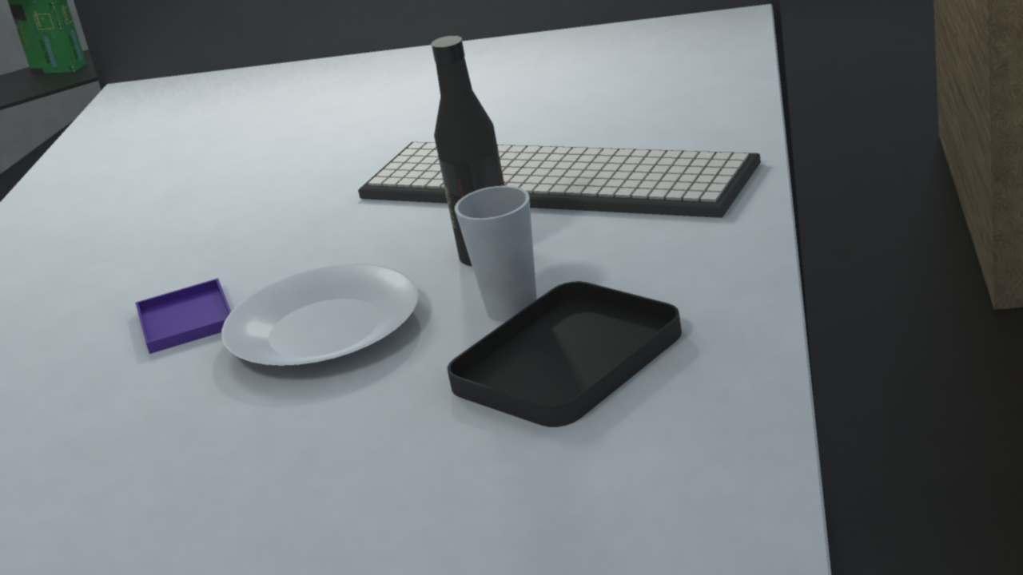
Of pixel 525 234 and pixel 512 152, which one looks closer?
pixel 525 234

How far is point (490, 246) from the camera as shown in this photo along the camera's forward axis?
142.2 centimetres

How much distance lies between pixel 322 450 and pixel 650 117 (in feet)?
2.300

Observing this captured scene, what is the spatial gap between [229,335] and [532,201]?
0.369 meters

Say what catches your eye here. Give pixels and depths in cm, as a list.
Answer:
- tray (183, 315): 158.5 cm
- keyboard (585, 178): 168.3 cm

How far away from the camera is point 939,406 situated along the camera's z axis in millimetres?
2661

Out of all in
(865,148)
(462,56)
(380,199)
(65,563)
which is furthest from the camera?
(865,148)

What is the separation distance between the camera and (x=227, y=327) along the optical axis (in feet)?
4.950

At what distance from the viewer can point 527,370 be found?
4.526ft

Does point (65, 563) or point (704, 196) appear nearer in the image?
point (65, 563)

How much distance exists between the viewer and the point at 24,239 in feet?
6.016

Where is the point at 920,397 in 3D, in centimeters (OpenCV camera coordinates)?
(70.7, 19.0, 269.3)

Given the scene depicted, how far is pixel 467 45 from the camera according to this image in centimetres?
218.4

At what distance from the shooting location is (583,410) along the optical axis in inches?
51.33

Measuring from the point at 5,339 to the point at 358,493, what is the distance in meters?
0.542

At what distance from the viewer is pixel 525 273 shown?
4.752ft

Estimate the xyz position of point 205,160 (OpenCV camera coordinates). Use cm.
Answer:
(-38.5, -16.1, 196.3)

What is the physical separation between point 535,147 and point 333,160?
0.269m
